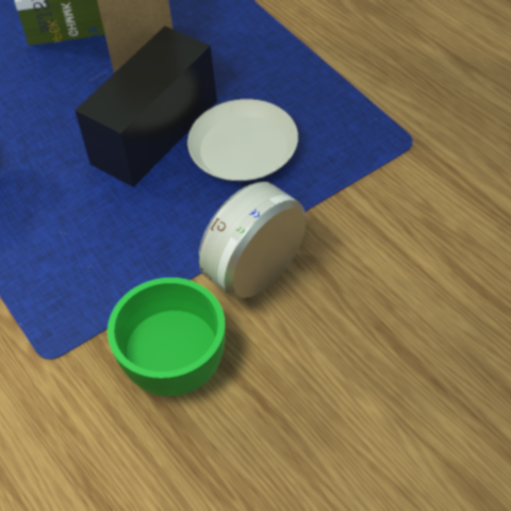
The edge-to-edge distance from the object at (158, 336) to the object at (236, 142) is 4.6 inches.
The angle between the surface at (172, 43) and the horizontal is 0°.
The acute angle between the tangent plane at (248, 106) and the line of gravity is 36°.
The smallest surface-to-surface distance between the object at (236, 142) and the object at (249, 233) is 1.9 inches.
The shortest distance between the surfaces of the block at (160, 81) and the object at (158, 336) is 4.9 inches.
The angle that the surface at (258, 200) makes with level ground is 10°.
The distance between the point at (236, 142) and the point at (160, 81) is 3.4 inches.
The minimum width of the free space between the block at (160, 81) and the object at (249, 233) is 4.7 inches.
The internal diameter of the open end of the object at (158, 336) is 2.9 inches.
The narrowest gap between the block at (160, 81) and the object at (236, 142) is 0.3 inches.
